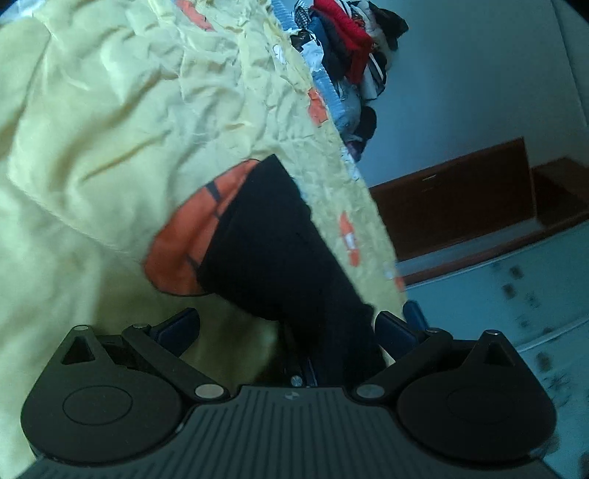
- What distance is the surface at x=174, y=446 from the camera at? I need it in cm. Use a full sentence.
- Along the camera's viewing axis, the surface at x=174, y=446 is 4.2 cm out.
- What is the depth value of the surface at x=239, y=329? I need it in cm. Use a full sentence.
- The surface at x=239, y=329 appears at a camera distance of 17.9 cm.
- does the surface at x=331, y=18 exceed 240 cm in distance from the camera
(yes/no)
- No
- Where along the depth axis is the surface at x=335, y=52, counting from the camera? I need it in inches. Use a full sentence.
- The distance between the lens and the surface at x=335, y=52 is 55.2 in.
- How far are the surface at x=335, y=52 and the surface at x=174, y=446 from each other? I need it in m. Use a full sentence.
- The distance from the surface at x=335, y=52 to the surface at x=174, y=446 is 1.890 m.
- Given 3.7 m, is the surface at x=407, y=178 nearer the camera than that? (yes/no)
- Yes
